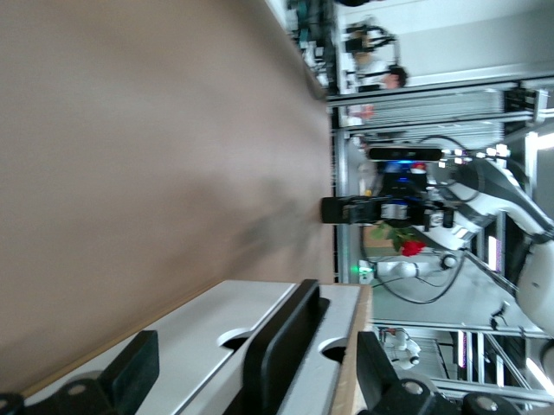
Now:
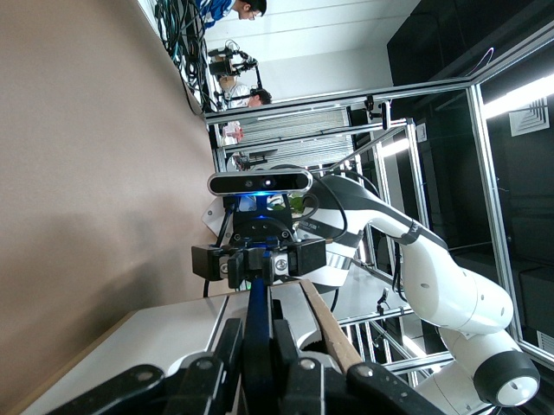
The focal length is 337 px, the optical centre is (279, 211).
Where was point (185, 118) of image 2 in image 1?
[303, 104]
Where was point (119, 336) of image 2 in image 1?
[203, 299]
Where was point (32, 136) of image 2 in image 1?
[161, 140]
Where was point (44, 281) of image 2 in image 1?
[157, 249]
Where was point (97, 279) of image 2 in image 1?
[197, 250]
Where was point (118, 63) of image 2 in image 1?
[240, 65]
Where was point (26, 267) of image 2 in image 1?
[146, 238]
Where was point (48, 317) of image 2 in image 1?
[157, 275]
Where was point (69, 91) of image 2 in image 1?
[193, 99]
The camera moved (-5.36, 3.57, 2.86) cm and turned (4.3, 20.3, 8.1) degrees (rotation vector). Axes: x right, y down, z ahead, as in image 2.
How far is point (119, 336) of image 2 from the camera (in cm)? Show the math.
Same point in image 1: (203, 299)
Lens distortion: small
Corrected for the turn = (203, 299) rotated by (-4.3, -20.3, -8.1) degrees = (75, 364)
Disparity in x = 75 - 119 = -44 px
Pixels from centre = 75 - 279 = -204 px
Depth = (focal length * move right - pixels from centre * move ahead) / disparity = (337 * (-5.36) - (-204) * 2.86) / (-44) = (-1806.32 - (-583.44)) / (-44) = -1222.88 / (-44) = 27.8 cm
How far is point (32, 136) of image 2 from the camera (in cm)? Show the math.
Same point in image 1: (161, 140)
Lens distortion: small
Corrected for the turn = (161, 140) rotated by (-4.3, -20.3, -8.1) degrees = (-7, 184)
Disparity in y = 184 - 136 = 48 px
Pixels from centre = 184 - 211 = -27 px
Depth = (focal length * move down - pixels from centre * move ahead) / disparity = (337 * 3.57 - (-27) * 2.86) / 48 = (1203.09 - (-77.22)) / 48 = 1280.31 / 48 = 26.7 cm
